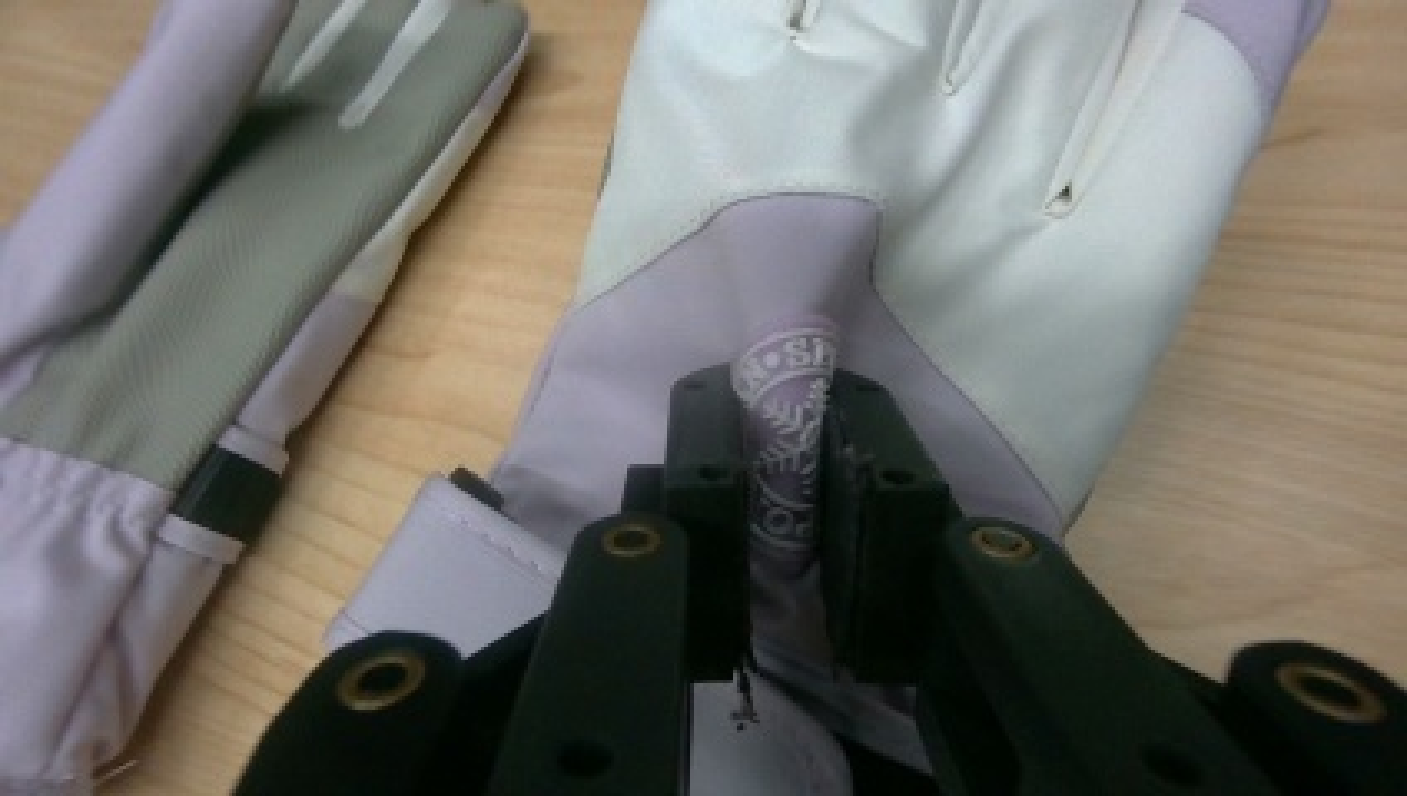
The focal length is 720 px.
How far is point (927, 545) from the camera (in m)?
0.076
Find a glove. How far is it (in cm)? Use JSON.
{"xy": [920, 187], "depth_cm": 10.6}
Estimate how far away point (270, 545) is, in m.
0.162
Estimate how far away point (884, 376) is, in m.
0.111
